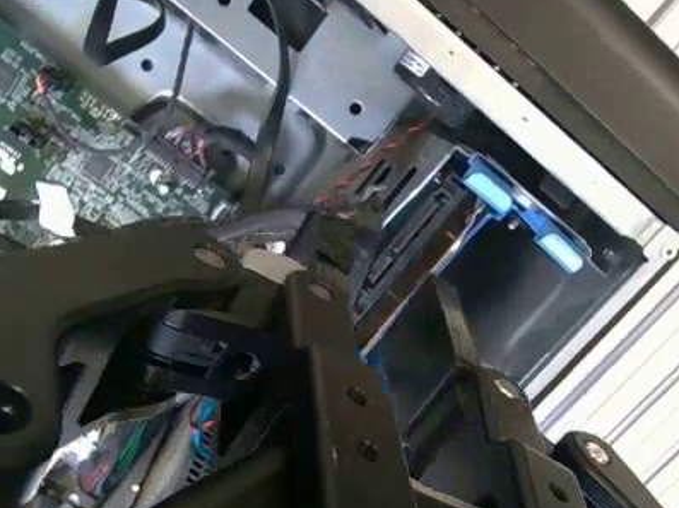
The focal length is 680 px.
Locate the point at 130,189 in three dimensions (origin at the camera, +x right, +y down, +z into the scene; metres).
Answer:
(-0.105, -0.032, 0.346)

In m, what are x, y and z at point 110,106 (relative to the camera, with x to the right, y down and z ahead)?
(-0.112, -0.071, 0.338)

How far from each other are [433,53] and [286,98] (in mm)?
83

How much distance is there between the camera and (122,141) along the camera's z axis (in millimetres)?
341

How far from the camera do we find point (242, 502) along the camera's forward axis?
0.074 metres

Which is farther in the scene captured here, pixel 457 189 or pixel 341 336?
pixel 457 189

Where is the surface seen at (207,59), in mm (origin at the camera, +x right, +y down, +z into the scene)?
(-65, -96, 343)

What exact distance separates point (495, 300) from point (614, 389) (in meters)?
0.165

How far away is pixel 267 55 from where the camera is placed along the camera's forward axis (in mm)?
257

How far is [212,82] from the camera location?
34.6 centimetres

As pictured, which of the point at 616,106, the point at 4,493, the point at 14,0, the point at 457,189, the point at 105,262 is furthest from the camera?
the point at 14,0

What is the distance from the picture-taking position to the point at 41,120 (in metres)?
0.338

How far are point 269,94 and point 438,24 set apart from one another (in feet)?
0.564

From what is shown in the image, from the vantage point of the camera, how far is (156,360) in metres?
0.102

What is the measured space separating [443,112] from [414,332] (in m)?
0.105

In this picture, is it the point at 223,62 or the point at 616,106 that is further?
the point at 223,62

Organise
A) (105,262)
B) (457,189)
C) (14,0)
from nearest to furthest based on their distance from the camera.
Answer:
(105,262)
(457,189)
(14,0)

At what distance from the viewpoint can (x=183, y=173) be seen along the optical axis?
0.342m

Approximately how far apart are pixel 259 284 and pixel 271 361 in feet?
0.053

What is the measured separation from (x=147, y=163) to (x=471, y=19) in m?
0.204

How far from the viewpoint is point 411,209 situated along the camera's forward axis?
0.221 m

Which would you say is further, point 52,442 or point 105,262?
point 105,262

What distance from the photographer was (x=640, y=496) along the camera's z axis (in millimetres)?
105
